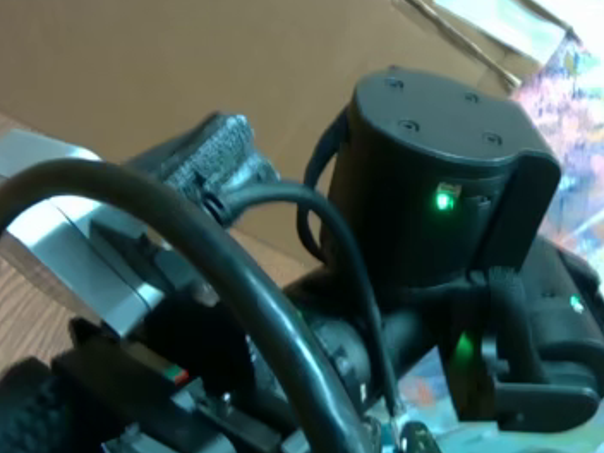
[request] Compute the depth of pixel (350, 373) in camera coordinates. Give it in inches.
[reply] about 7 in
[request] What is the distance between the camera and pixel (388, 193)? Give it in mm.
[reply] about 170 mm
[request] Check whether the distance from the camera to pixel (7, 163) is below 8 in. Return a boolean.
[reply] true
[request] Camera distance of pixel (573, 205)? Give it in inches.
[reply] about 34 in
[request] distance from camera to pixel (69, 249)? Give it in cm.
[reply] about 12 cm
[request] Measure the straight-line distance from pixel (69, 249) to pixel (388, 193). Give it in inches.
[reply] about 3 in
